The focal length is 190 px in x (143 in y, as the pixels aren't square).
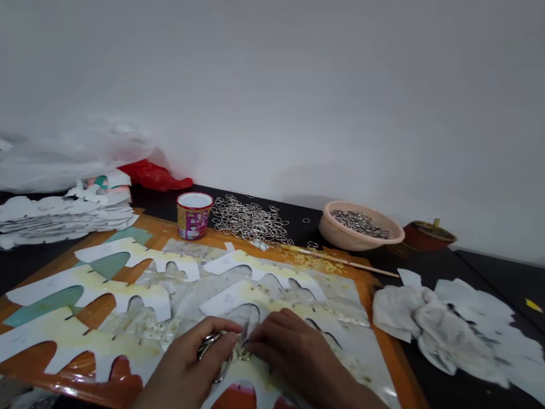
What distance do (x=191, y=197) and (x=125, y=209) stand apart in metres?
0.211

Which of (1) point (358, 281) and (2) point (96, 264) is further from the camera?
(1) point (358, 281)

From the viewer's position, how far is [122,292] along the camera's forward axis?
0.833 ft

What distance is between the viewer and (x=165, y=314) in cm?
25.3

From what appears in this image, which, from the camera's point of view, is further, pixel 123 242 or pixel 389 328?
pixel 389 328

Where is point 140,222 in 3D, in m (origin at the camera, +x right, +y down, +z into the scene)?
(-0.321, 0.058, 0.403)

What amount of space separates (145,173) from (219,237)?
12.68 inches

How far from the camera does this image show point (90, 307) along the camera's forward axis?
0.226 metres

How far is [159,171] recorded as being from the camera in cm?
51.2

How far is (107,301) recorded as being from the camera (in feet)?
0.784

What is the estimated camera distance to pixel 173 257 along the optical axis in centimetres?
34.2

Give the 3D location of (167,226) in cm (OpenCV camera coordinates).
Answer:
(-25.8, 7.3, 42.2)

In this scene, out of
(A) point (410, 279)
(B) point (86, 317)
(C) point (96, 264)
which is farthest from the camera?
(A) point (410, 279)

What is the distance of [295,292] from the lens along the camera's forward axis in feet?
1.215

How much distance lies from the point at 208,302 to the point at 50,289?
0.815 ft

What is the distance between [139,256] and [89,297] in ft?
0.346

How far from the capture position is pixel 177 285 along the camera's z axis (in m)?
0.299

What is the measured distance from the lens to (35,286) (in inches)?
8.42

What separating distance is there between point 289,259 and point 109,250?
0.378 meters

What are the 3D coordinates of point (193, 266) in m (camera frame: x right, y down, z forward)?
(-0.153, 0.160, 0.340)

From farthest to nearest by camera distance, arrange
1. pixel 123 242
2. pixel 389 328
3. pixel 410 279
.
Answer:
pixel 410 279, pixel 389 328, pixel 123 242

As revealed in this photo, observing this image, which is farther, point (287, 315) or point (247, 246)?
point (247, 246)

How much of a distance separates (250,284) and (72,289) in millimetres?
294
